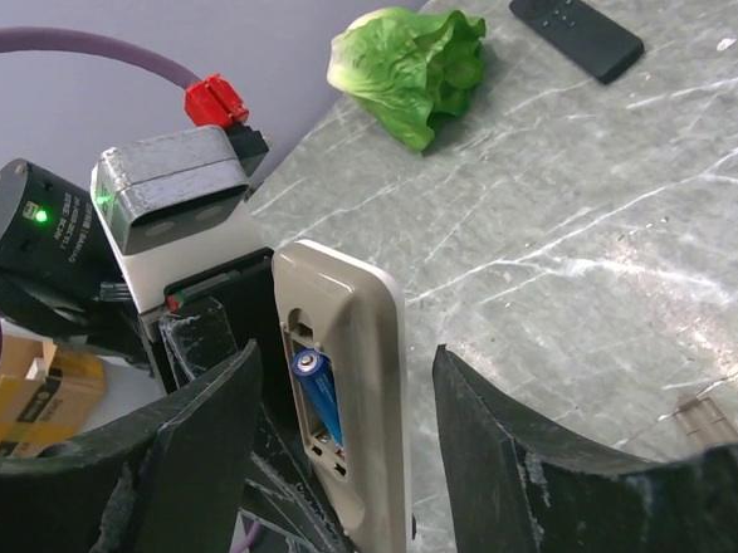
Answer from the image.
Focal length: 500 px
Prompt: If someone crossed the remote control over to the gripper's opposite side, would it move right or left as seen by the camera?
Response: left

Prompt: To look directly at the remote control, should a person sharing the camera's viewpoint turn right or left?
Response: right

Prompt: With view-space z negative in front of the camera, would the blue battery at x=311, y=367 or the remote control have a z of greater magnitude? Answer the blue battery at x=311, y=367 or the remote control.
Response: the remote control

